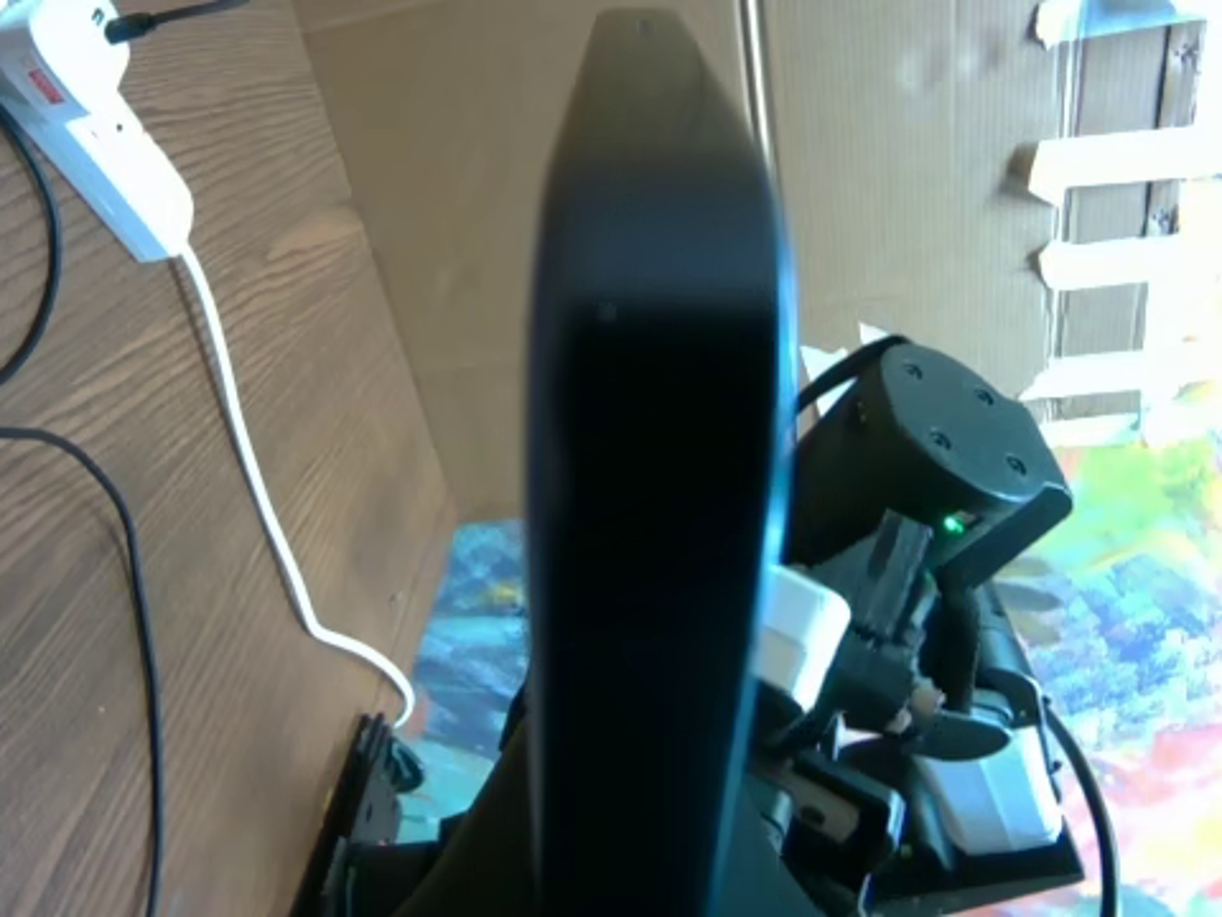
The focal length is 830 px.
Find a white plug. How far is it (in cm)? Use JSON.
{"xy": [34, 47], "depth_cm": 37.3}
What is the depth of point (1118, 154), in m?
0.84
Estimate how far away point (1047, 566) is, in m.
1.08
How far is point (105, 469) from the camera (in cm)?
44.6
